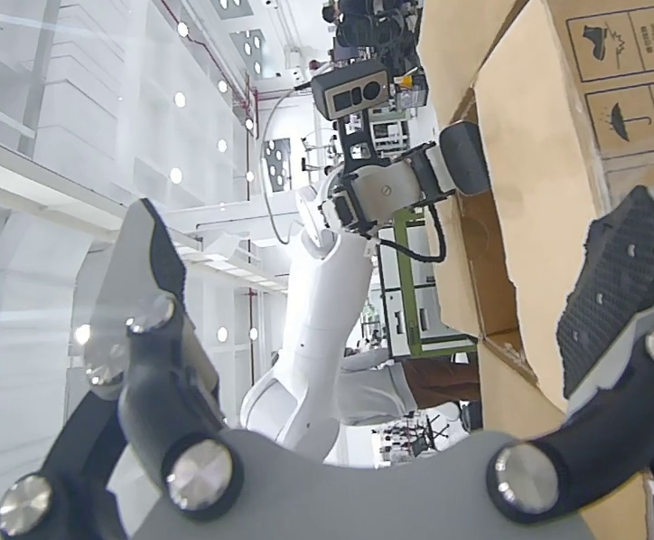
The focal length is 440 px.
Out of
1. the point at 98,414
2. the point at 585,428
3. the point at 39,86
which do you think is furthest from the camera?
the point at 39,86

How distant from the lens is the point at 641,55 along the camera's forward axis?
0.17 m

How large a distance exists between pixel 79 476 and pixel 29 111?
5.93 meters

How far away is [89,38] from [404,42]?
3.74 metres

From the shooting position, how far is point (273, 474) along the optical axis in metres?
0.07

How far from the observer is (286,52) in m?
6.31

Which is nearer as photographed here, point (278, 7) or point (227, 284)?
point (278, 7)

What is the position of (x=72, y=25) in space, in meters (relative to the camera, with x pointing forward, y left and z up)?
(4.726, 2.941, 2.734)

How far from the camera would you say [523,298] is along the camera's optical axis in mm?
283

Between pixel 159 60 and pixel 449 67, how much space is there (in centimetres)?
664.6

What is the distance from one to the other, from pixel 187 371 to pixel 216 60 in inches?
297.69

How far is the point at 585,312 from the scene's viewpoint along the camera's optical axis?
8.1cm

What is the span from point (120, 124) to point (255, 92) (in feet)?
7.34

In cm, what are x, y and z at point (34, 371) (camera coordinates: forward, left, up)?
(487.3, 293.8, -99.4)

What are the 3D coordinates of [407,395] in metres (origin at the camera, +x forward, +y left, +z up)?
(2.701, -0.471, -0.740)

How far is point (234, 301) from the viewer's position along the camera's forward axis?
776.9cm

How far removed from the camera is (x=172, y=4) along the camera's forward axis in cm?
588.2

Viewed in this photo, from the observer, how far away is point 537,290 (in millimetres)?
258

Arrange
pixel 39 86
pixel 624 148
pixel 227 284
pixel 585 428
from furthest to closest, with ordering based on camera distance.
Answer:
pixel 227 284 > pixel 39 86 > pixel 624 148 > pixel 585 428

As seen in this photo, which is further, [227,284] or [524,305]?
[227,284]

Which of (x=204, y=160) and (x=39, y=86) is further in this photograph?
(x=204, y=160)

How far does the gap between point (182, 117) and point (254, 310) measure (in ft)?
11.47

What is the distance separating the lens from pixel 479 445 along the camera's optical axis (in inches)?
2.53
